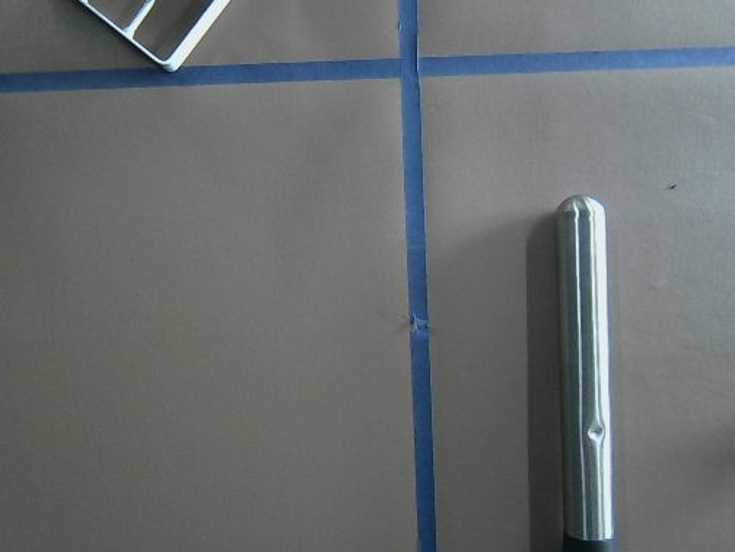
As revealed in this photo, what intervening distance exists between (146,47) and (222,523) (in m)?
0.250

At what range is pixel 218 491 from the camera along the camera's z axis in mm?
354

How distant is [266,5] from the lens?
0.350 metres

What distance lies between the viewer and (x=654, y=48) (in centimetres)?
36.0

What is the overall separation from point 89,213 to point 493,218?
21.0cm

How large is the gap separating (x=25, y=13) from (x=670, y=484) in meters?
0.418

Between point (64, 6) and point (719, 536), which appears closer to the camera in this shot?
point (64, 6)

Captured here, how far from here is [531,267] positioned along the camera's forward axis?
14.17 inches

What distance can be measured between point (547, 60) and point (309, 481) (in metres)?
0.253

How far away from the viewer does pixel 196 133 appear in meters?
0.350

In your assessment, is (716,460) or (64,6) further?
(716,460)

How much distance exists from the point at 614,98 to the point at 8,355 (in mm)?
344

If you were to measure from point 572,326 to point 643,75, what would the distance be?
0.137 m

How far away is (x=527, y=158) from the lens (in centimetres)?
35.9

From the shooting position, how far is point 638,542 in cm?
36.6

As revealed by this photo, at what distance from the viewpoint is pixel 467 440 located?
0.360 m

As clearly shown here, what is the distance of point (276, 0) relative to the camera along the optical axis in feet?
1.150

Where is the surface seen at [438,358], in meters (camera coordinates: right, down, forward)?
(0.037, 0.044, 0.359)

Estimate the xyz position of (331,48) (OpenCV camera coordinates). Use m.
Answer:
(-0.019, -0.117, 0.352)

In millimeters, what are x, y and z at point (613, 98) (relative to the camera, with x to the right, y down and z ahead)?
(128, -93, 360)
